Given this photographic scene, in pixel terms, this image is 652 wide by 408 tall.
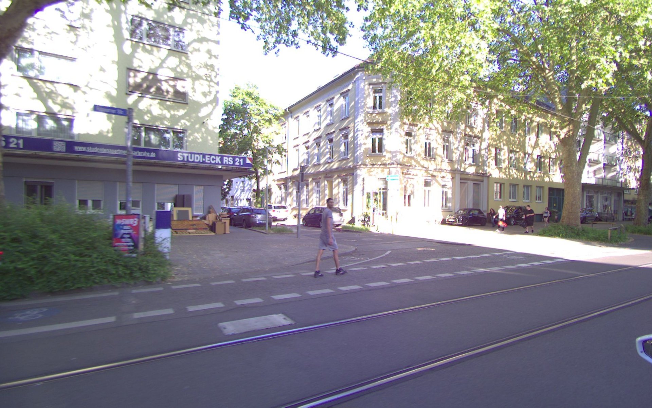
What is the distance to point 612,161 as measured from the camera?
163 ft

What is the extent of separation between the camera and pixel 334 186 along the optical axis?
30913 millimetres

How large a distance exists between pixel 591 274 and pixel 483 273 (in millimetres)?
2631

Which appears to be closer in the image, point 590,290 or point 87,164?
point 590,290

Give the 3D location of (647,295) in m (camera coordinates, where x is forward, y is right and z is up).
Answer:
(6.16, 5.88, -1.57)

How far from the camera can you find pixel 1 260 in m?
5.79

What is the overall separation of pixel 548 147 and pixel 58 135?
151 feet

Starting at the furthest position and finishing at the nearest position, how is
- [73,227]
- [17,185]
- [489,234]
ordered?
[489,234]
[17,185]
[73,227]

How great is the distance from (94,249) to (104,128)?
43.4ft

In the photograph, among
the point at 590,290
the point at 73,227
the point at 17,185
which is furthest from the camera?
the point at 17,185

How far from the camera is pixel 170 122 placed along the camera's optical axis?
61.7 ft

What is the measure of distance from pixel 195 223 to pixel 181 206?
4.35 feet

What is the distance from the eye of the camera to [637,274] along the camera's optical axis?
8.09 metres

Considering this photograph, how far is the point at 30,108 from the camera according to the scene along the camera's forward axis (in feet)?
51.5

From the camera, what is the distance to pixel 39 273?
6085 mm

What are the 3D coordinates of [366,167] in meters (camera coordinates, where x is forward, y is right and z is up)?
(27.85, 3.14, 3.12)

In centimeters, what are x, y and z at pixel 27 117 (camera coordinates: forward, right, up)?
(1585, -1427, 407)

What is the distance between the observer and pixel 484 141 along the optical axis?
33282 millimetres

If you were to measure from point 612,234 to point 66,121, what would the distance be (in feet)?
96.5

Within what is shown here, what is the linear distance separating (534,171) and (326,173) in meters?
24.3

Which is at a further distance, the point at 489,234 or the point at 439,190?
the point at 439,190

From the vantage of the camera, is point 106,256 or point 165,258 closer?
point 106,256

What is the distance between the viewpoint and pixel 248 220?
69.6ft
